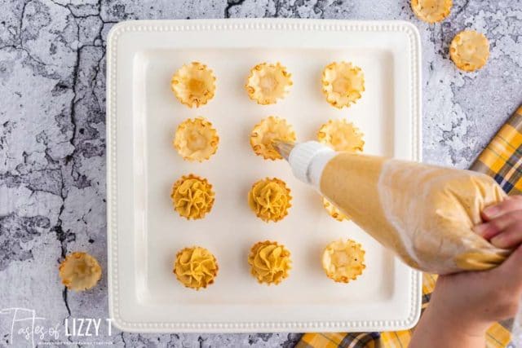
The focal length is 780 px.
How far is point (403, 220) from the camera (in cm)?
53.6
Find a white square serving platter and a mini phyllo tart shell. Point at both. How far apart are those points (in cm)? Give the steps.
White square serving platter: at (239, 169), depth ~ 80.2 cm
Mini phyllo tart shell: at (342, 84), depth ~ 79.2 cm
Gap across the image ~ 13.5 cm
Depth gap = 80.2 - 79.2 = 1.0 cm
Distance = sqrt(gap across the image**2 + depth gap**2) = sqrt(13.5**2 + 1.0**2) = 13.5 cm
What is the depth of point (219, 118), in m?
0.80
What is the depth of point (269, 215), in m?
0.78
